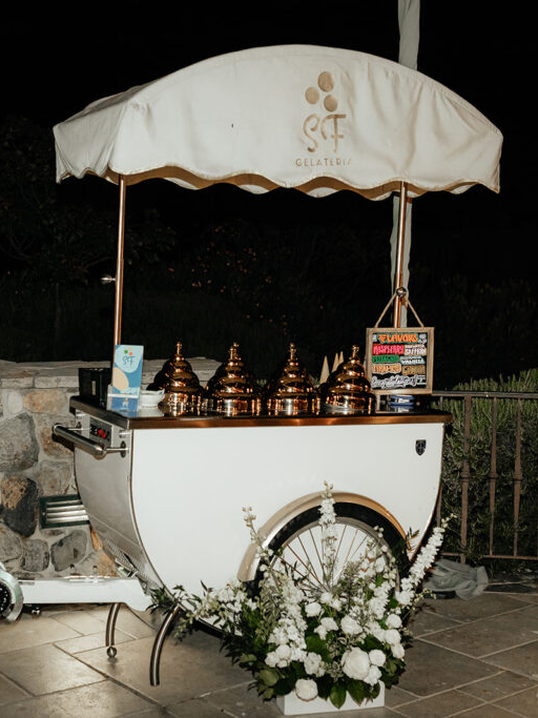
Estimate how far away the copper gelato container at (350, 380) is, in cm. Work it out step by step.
Endpoints: (353, 345), (353, 415)
True size: about 29.7 cm
Apparent size = 415 - 345 = 70 px
Focal length: about 980 px
Depth = focal length * true size / apparent size = 980 * 29.7 / 70 = 415.8 cm
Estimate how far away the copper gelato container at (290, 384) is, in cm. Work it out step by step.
Endpoints: (292, 343), (292, 416)
True size: about 30.5 cm
Apparent size = 416 - 343 = 73 px
Depth = focal length * true size / apparent size = 980 * 30.5 / 73 = 409.5 cm
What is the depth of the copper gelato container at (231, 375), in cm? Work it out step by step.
Endpoints: (234, 342), (234, 417)
True size: about 30.2 cm
Apparent size = 417 - 342 = 75 px
Depth = focal length * true size / apparent size = 980 * 30.2 / 75 = 394.6 cm
